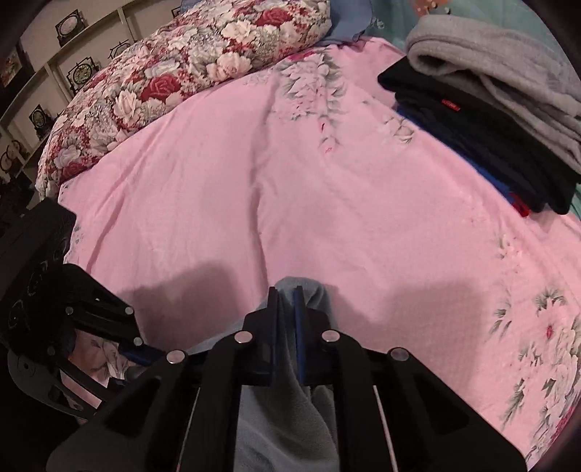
Prompt: Report the depth value at the spot at column 275, row 114. I need it in centimetres. Use a full sentence.
Response: The distance between the lens and the spot at column 275, row 114 is 28.7 cm.

Prompt: Compute the depth of the spot at column 170, row 304 in camera coordinates. I need it in centimetres. Use a full sentence.
Response: Looking through the camera, the spot at column 170, row 304 is about 18.2 cm away.

Prompt: What's the spatial distance between the red-and-white floral quilt at column 174, row 73 and the spot at column 170, row 304? I need it in centimetres. Use a full sentence.
Response: The direct distance between the red-and-white floral quilt at column 174, row 73 and the spot at column 170, row 304 works out to 41.4 cm.

Prompt: What's the depth of the red-and-white floral quilt at column 174, row 73 in this frame? I need it in centimetres. Use a full sentence.
Response: Relative to the camera, the red-and-white floral quilt at column 174, row 73 sits at a depth of 30.4 cm.

Prompt: Give me the range from the camera to the spot at column 345, row 340. I need it in centimetres. Use a full sentence.
Response: Relative to the camera, the spot at column 345, row 340 sits at a depth of 7.2 cm.

